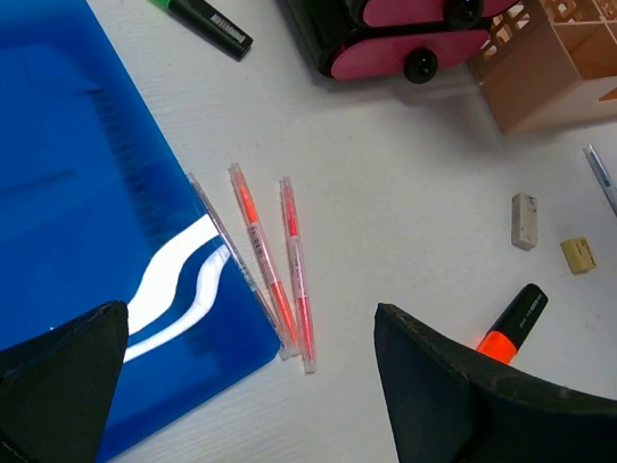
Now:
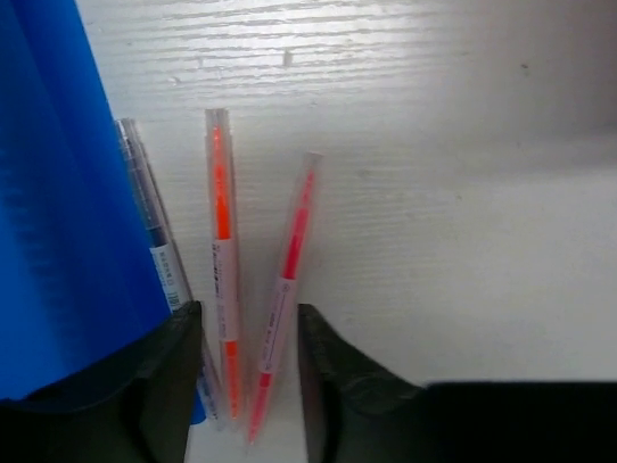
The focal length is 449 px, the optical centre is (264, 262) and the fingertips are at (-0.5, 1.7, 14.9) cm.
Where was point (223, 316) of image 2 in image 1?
[269, 267]
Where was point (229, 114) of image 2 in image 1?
[240, 166]
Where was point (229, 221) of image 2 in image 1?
[255, 211]
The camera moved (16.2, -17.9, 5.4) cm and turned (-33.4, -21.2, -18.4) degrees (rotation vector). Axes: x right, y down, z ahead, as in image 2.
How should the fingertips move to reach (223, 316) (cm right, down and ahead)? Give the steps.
Same point in image 1: (269, 267)
Lens distortion: small
Without the rotation = (269, 267) rotated by (33.4, 21.2, 18.4) degrees = (514, -3)
Parallax in y = -3 - 316 = -319 px
Pixels from centre = -3 - 262 = -265 px
Depth = (focal length * move down - pixels from centre * move ahead) / parallax = (449 * (-17.9) - (-265) * 5.4) / (-319) = (-8037.1 - (-1431)) / (-319) = -6606.1 / (-319) = 20.7 cm
Right of the camera = (x - centre x) * depth / focal length = (223 - 264) * 20.7 / 449 = -1.9 cm
Down from the camera = (y - centre y) * depth / focal length = (316 - 262) * 20.7 / 449 = 2.5 cm
From the fingertips = (right, down, depth) - fingertips = (-1.9, 2.5, 20.7) - (-0.5, 1.7, 14.9) = (-1.4, 0.8, 5.8) cm
Would the fingertips close on that exact spot? no
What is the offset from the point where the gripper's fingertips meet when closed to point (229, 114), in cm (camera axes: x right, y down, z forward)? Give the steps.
Same point in image 1: (240, 166)
Lens distortion: small
Without the rotation = (240, 166) rotated by (33.4, 21.2, 18.4) degrees = (547, -187)
Parallax in x = 547 - 229 = 318 px
Pixels from centre = 547 - 264 = 283 px
Depth = (focal length * move right - pixels from centre * move ahead) / parallax = (449 * 16.2 - 283 * 5.4) / 318 = (7273.8 - 1528.2) / 318 = 5745.6 / 318 = 18.1 cm
Right of the camera = (x - centre x) * depth / focal length = (229 - 264) * 18.1 / 449 = -1.4 cm
Down from the camera = (y - centre y) * depth / focal length = (114 - 262) * 18.1 / 449 = -6.0 cm
From the fingertips = (right, down, depth) - fingertips = (-1.4, -6.0, 18.1) - (-0.5, 1.7, 14.9) = (-0.9, -7.7, 3.2) cm
Would the fingertips close on that exact spot? no
